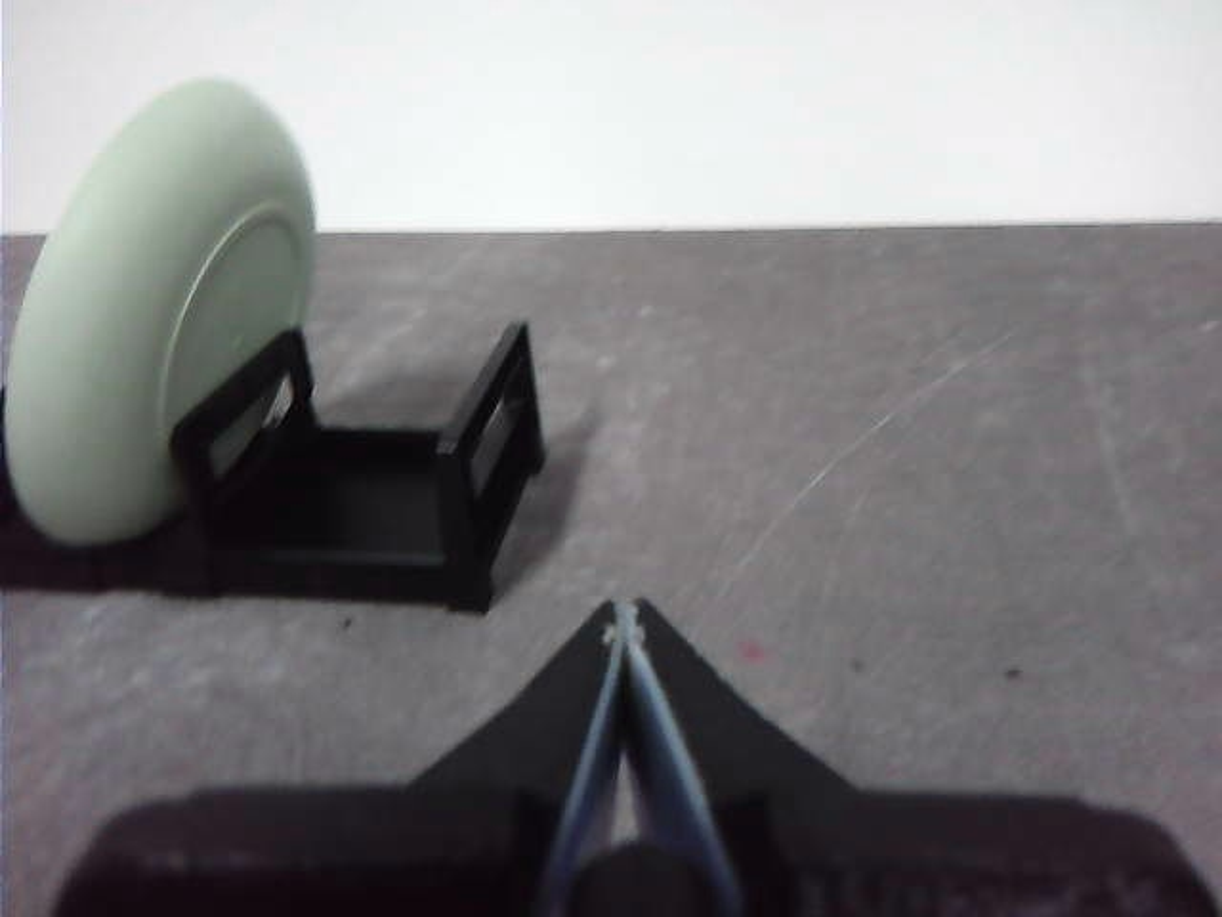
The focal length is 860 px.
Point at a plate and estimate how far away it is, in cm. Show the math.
Location: (176, 262)
Edge pixels: (23, 508), (275, 121)
Span in pixels = sqrt((275 - 23)**2 + (508 - 121)**2) = 462 px
True span ~ 17.0 cm
Distance = focal length * true span / span in pixels = 860 * 17.0 / 462 = 31.6 cm
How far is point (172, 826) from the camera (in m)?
0.054
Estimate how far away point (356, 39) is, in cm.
73.4
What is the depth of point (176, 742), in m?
0.299
